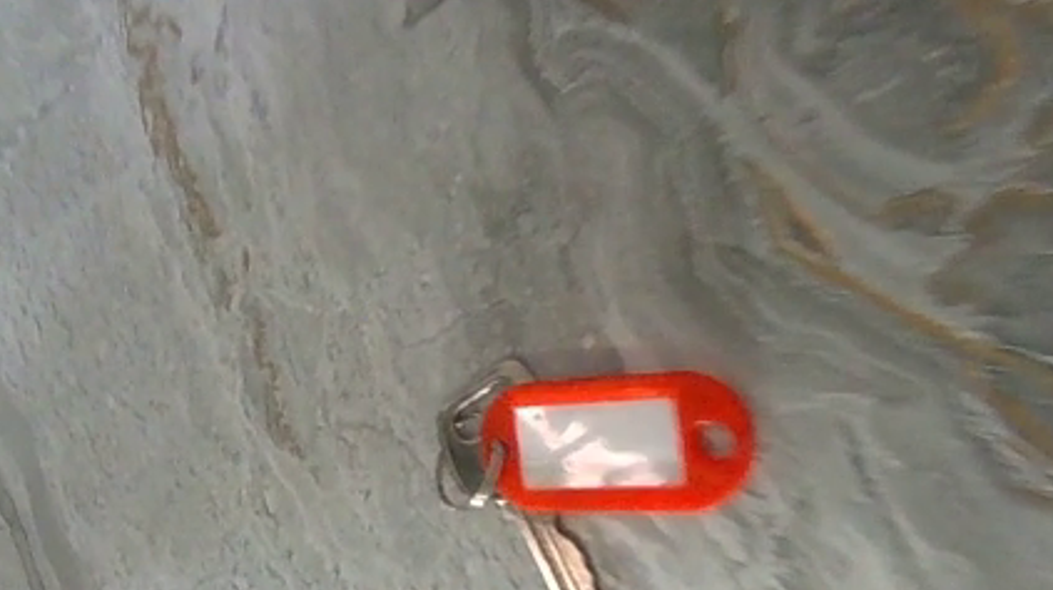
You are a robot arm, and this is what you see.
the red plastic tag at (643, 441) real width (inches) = 0.9
